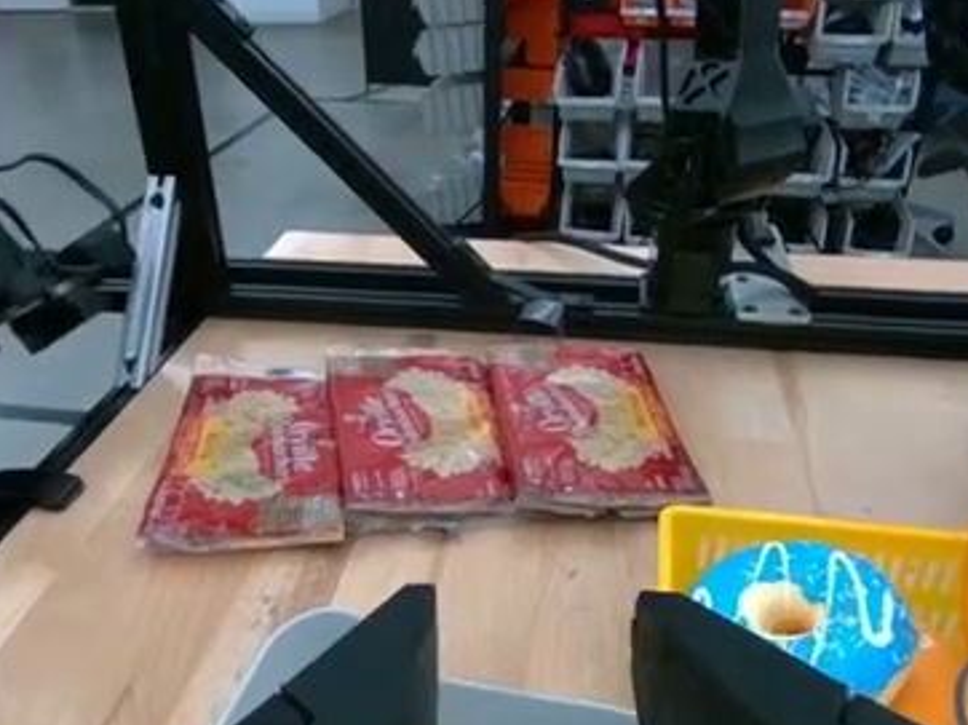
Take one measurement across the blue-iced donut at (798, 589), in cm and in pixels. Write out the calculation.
Physical size ≈ 7.1 cm
Edge pixels: (737, 554), (913, 656)
Size in pixels = √((913 - 737)² + (656 - 554)²) = 203 px
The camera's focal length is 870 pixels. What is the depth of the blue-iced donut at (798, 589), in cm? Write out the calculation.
Distance from the camera = focal length × physical size / size in pixels = 870 × 7.1 / 203 = 30.4 cm
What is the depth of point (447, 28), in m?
2.390
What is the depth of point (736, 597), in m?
0.324
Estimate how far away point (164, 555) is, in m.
0.432
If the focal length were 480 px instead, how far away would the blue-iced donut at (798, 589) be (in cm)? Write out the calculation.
Distance from the camera = focal length × physical size / size in pixels = 480 × 7.1 / 203 = 16.8 cm
